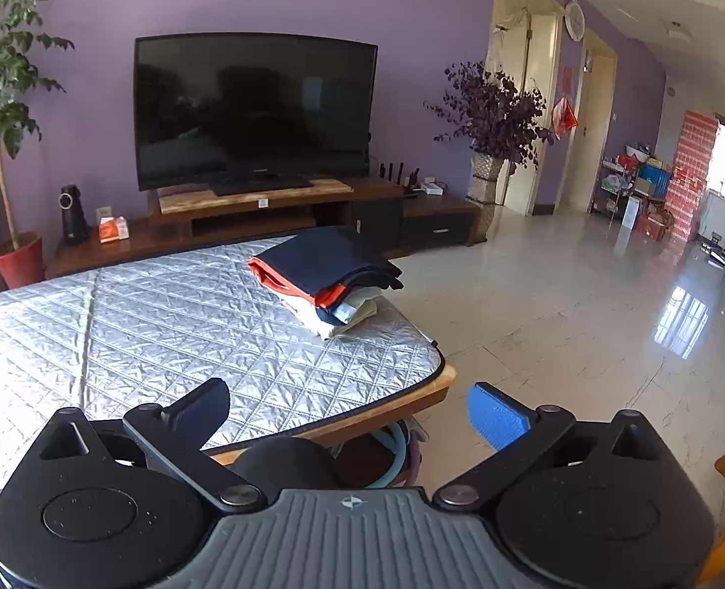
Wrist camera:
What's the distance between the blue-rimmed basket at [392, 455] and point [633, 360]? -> Roughly 4.4 feet.
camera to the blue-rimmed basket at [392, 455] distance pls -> Roughly 2.5 feet.
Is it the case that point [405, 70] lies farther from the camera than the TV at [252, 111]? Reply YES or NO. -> YES.
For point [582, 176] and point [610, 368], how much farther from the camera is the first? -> Roughly 7.6 feet.
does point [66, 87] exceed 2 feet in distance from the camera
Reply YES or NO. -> YES.
